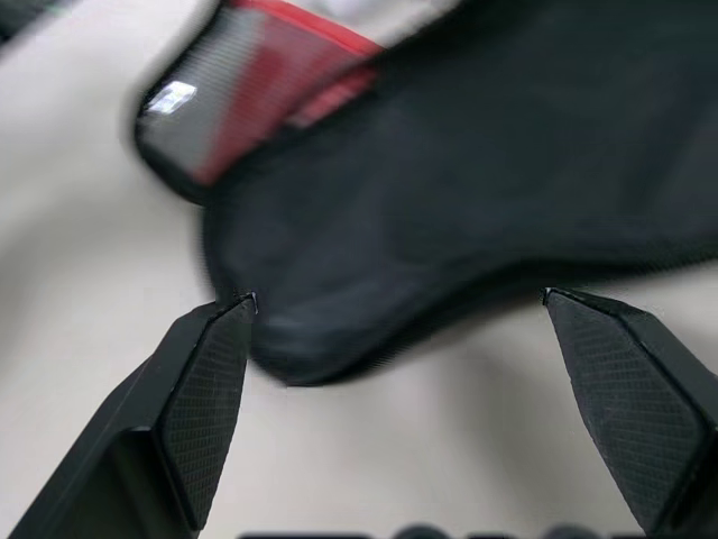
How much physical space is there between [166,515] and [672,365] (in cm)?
8.0

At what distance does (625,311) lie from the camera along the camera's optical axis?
0.08 metres

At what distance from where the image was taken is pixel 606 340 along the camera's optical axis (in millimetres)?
80

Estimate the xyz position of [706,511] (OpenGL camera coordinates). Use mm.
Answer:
(48, -33, -59)

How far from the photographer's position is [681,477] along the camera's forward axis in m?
0.06

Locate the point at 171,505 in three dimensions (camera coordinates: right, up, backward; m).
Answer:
(-0.027, -0.035, -0.065)

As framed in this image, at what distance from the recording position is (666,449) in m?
0.06

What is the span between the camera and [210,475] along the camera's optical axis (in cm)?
7.3

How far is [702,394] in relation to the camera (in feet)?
0.20

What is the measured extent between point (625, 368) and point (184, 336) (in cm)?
7.5

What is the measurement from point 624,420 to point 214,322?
0.07m

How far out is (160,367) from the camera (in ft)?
0.22

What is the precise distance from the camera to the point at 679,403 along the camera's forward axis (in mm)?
62

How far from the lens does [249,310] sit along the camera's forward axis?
0.10 meters

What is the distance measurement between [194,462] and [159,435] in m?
0.01

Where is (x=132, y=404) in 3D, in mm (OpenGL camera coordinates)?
(-31, -19, -61)
